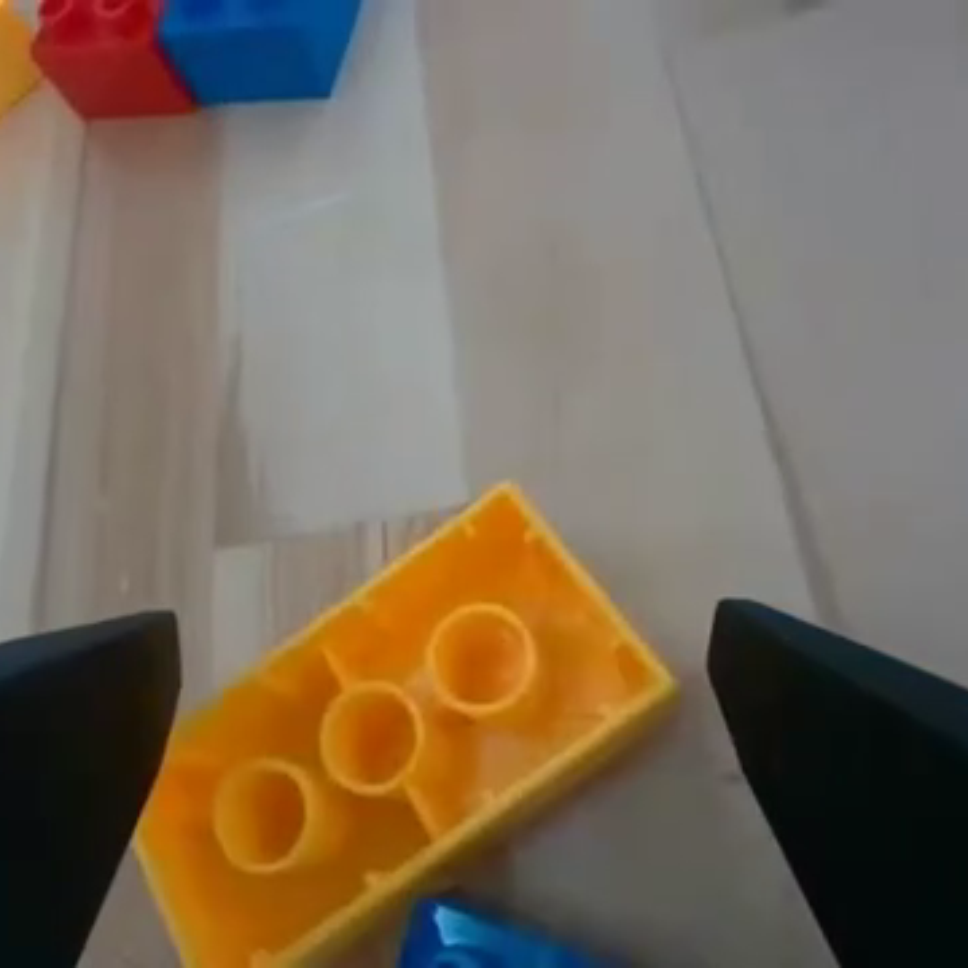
With left and right reversed by mistake, which of the small orange block at (463,687) or the red block at (98,55) would be picked as 'the one on the left'?
The small orange block.
To shove the red block at (98,55) toward the middle of the image, which side of it do you press on, right or left?
Left.
In a camera coordinate system whose z axis points into the scene, would the small orange block at (463,687) sit at a higher z than the blue block at (254,49)?
No.
In a re-render with exponential distance fog, which would show weaker contrast, the red block at (98,55) or the small orange block at (463,687)?
The red block.
Which way do you tap the blue block at (254,49), left or right in this view, to close the gap between it and the small orange block at (463,687)?
Right.
